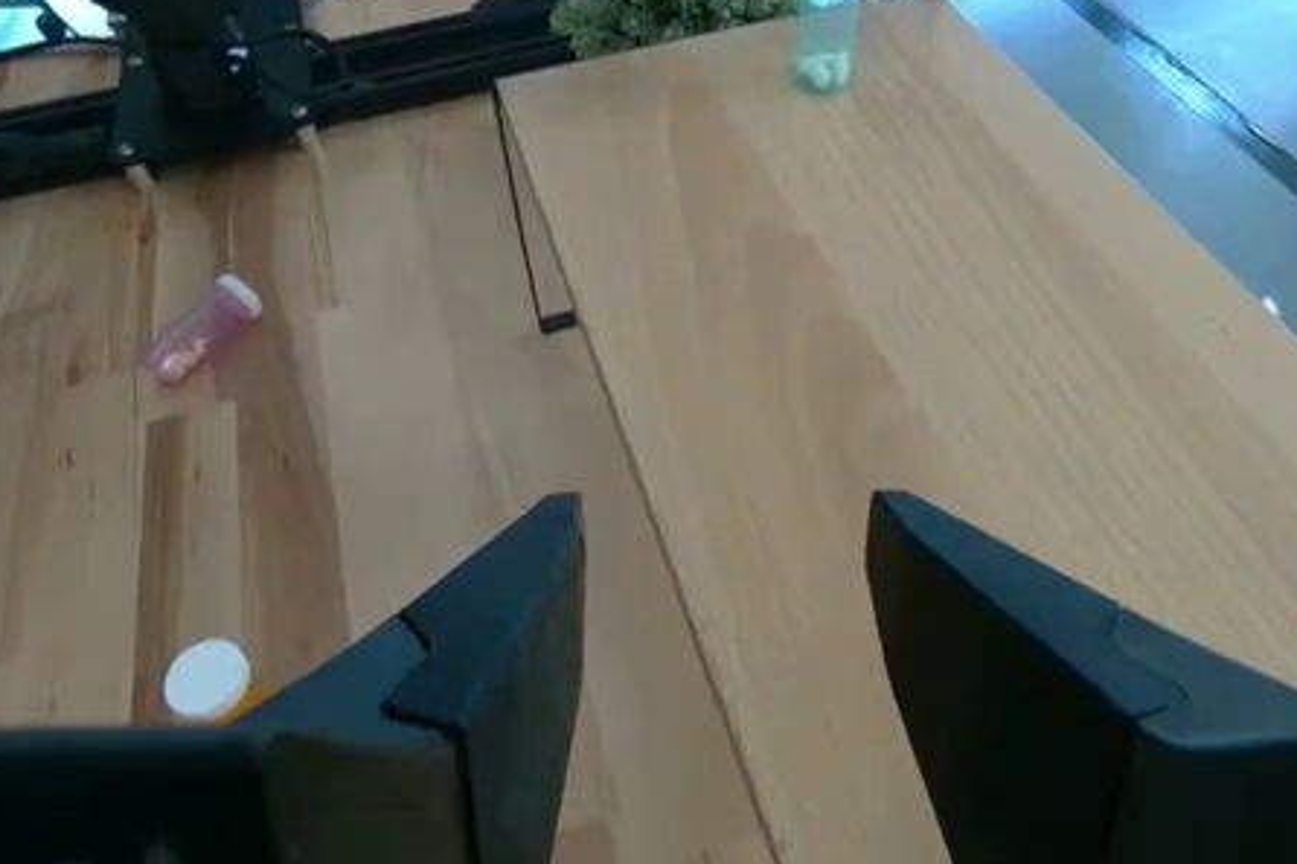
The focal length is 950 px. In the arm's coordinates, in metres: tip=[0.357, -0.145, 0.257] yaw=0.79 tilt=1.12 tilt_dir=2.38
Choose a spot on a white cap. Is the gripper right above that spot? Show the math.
White cap: at (210, 673)
Spot straight below the gripper: (731, 844)
Error right in the image ~ -0.169 m
Error up in the image ~ 0.081 m
Image right, in the arm's axes = (cos(yaw), sin(yaw)) = (cos(0.79), sin(0.79)) = (0.704, 0.710)
Image up, in the arm's axes = (-sin(yaw), cos(yaw)) = (-0.710, 0.704)
Move = error right * image right + error up * image up = -0.169 * (0.704, 0.710) + 0.081 * (-0.710, 0.704) = (-0.176, -0.063) m
Goal = tip + move = (0.357, -0.145) + (-0.176, -0.063) = (0.181, -0.208) m
Distance to move = sqrt((-0.176)**2 + (-0.063)**2) = 0.187 m
Lined up (within 0.02 m)? 0.187 >= 0.02, so no
